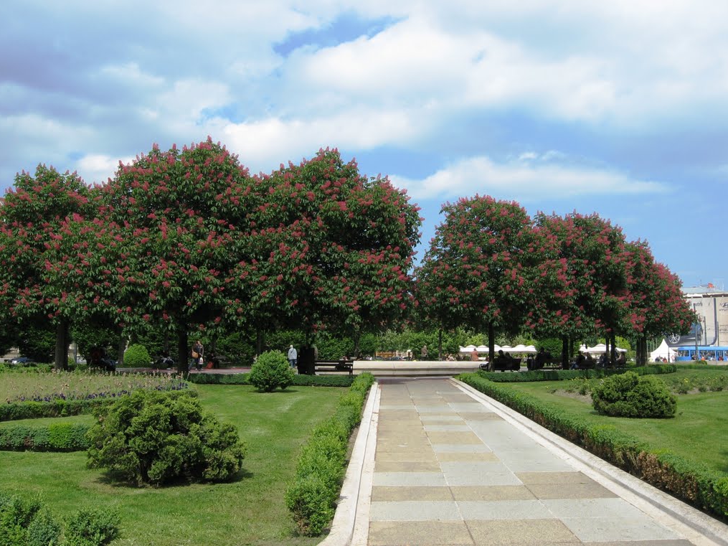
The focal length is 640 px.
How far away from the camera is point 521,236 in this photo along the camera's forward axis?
29.4m

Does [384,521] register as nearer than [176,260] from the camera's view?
Yes

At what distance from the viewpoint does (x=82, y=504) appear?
775 centimetres

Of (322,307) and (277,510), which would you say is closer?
(277,510)

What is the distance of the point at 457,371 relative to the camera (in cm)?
3848

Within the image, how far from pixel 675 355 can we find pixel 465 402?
6870cm

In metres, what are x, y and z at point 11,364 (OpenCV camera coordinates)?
(-17.87, 4.66, 32.28)

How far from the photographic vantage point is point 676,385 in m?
24.4

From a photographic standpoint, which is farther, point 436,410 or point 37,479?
point 436,410

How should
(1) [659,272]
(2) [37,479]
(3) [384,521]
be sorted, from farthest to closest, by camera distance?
(1) [659,272] > (2) [37,479] > (3) [384,521]

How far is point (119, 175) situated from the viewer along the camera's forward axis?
85.6 ft

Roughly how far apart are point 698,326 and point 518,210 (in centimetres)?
6075

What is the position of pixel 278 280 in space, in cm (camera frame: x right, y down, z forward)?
(-313, 26, 2337)

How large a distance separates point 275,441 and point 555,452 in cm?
529

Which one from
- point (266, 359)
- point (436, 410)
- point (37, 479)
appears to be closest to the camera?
point (37, 479)

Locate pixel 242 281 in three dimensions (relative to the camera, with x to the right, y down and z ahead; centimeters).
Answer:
(-453, 32, 2380)

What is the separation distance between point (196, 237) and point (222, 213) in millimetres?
1486

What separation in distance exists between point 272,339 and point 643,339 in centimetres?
2736

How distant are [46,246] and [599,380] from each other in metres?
22.5

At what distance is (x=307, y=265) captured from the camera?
23840 millimetres

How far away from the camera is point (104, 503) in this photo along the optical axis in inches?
311

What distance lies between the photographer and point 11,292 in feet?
90.3

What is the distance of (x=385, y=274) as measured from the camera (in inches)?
941
